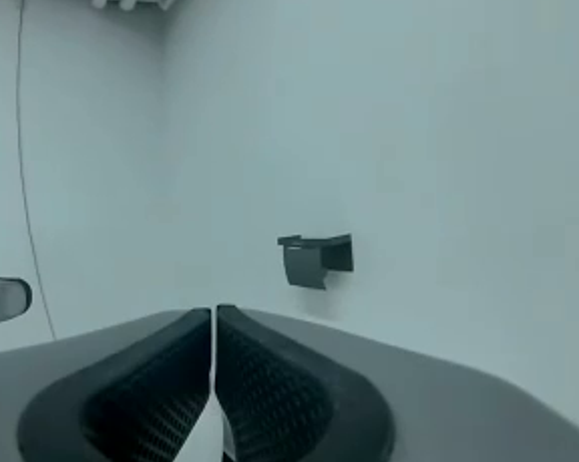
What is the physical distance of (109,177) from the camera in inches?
53.88

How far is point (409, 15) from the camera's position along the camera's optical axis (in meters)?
0.622

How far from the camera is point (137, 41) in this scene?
144.2 centimetres

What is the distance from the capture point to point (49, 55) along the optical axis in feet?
3.576

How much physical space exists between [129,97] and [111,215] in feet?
2.278

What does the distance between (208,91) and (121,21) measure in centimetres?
91.7

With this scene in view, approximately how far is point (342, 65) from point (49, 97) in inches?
56.31

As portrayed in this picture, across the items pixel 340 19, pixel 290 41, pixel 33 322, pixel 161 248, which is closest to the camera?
pixel 340 19

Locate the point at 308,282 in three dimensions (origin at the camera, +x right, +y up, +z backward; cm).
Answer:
(5.0, -13.1, -80.6)

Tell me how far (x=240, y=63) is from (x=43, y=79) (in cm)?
107.9

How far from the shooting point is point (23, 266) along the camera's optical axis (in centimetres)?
108.6

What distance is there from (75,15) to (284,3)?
132.7 centimetres

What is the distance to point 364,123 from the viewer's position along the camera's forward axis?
0.754 metres

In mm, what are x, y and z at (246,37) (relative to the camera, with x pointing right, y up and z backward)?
(-142, 756, -1025)

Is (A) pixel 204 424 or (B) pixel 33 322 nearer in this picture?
(A) pixel 204 424

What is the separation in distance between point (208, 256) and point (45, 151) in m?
0.966

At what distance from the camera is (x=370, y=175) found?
30.06 inches

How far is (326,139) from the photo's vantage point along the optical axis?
841 mm

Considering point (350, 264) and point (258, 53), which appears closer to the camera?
point (350, 264)

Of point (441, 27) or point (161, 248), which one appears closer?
point (441, 27)

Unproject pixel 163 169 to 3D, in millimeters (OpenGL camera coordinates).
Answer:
(-703, 332, -1583)

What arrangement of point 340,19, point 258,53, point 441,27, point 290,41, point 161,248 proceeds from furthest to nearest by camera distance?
point 161,248
point 258,53
point 290,41
point 340,19
point 441,27

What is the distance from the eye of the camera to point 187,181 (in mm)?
1397
